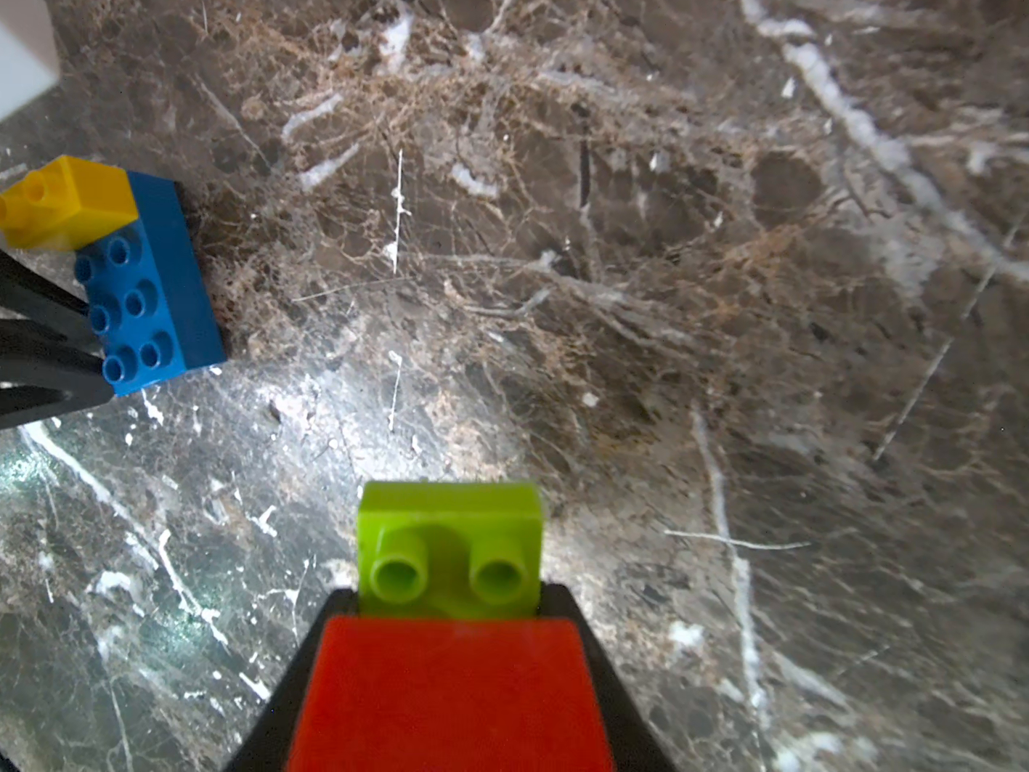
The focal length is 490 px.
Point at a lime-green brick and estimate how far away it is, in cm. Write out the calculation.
Pixel: (449, 519)
Edge pixels: (357, 549), (541, 551)
Apparent span = sqrt((541 - 357)^2 + (551 - 549)^2) = 184 px
True span: about 3.1 cm
Depth = focal length * true span / apparent span = 490 * 3.1 / 184 = 8.3 cm
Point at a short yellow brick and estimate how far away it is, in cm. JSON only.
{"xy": [71, 203], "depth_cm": 14.1}
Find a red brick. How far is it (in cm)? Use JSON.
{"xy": [449, 693], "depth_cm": 6.1}
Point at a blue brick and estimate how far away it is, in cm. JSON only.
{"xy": [155, 287], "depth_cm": 15.9}
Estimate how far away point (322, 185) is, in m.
0.160
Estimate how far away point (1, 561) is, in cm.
22.2
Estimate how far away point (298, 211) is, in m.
0.163
